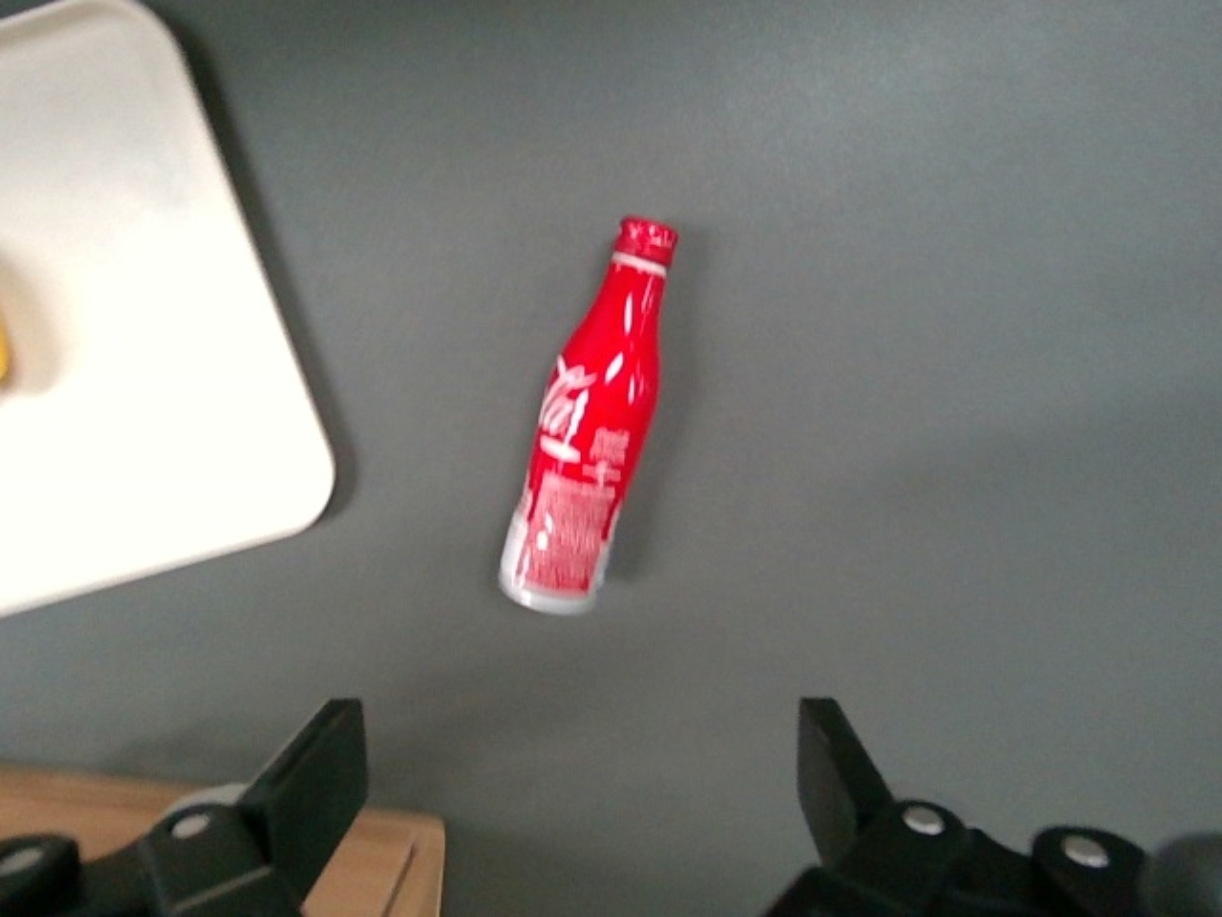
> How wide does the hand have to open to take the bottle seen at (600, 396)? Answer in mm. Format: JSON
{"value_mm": 50}
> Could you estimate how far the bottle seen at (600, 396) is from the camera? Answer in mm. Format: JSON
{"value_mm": 332}
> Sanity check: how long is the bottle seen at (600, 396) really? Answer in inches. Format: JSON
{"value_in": 7.4}
